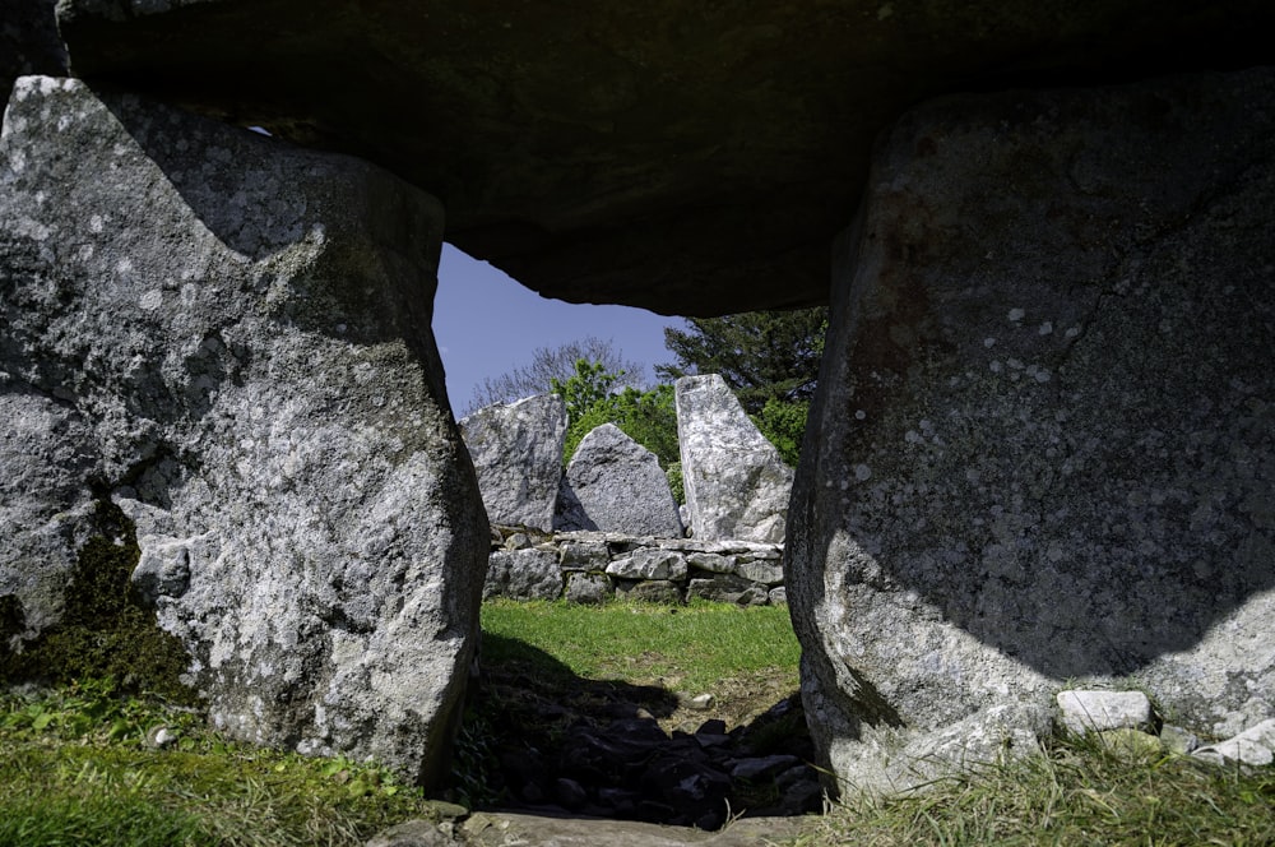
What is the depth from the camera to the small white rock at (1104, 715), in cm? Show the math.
Edge pixels: (1060, 712), (1152, 712)
True size across the view ≈ 27.9 cm
Size in the image = 1152 − 1060 = 92 px
Focal length ≈ 1010 px
Depth = focal length × true size ÷ size in the image = 1010 × 27.9 ÷ 92 = 306.3 cm
